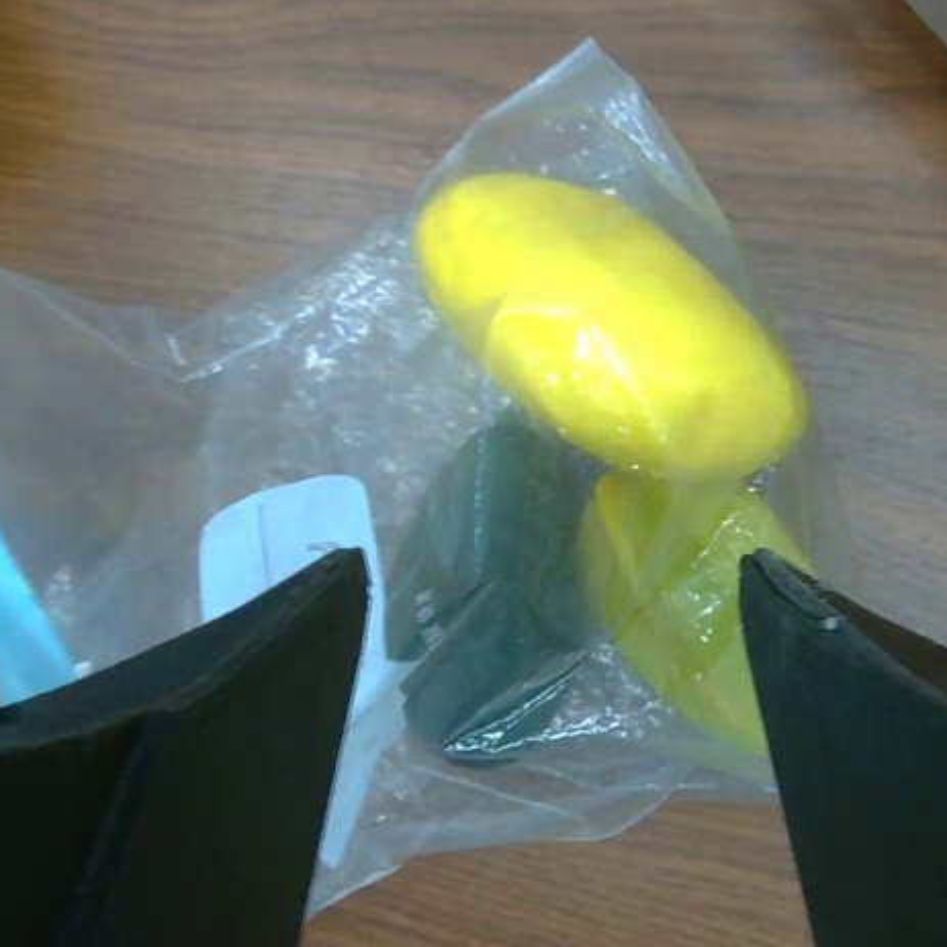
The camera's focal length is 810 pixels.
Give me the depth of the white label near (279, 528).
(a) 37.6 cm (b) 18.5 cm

b

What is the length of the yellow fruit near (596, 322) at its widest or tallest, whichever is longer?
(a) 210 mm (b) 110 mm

b

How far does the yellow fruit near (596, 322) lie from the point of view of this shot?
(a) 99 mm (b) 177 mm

b

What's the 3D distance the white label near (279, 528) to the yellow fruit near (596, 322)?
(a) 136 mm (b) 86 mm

b

